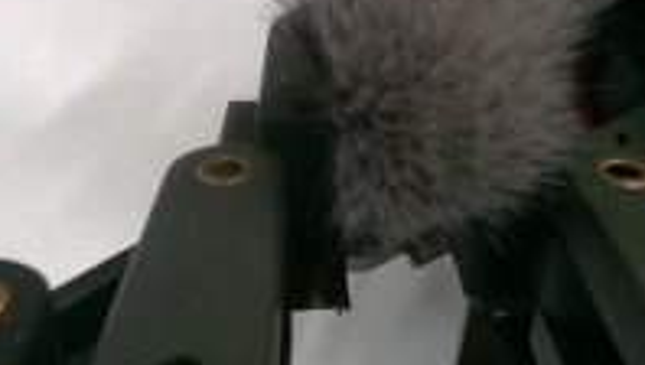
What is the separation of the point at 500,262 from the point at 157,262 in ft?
0.142

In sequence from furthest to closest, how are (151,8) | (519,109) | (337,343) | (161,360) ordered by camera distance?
(151,8)
(337,343)
(519,109)
(161,360)

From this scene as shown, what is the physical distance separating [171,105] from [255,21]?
72 millimetres

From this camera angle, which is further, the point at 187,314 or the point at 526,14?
the point at 526,14

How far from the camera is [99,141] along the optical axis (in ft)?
0.708

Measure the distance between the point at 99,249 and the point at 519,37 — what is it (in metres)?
0.149

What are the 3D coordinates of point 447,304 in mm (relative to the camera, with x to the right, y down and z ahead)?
(50, 48, 283)

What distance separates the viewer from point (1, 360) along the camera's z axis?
5.8 cm

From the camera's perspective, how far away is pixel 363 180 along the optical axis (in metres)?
0.086

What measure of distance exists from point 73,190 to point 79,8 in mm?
72

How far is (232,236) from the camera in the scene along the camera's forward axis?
0.070 meters

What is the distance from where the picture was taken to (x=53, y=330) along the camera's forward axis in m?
0.066

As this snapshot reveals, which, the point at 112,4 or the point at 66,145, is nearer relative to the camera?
the point at 66,145

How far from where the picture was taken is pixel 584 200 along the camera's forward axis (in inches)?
2.93

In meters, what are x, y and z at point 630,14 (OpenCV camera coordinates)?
(0.077, -0.042, 0.172)

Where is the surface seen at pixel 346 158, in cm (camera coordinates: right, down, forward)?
(0.3, -0.3, 8.6)

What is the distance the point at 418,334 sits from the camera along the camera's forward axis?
26.3 cm

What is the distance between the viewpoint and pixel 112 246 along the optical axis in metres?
0.201

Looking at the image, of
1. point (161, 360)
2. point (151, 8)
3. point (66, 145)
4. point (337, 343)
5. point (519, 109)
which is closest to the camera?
point (161, 360)

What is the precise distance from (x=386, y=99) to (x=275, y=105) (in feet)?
0.046

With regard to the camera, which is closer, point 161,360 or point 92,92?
point 161,360

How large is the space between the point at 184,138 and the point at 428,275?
0.370 ft

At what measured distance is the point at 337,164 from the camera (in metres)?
0.087
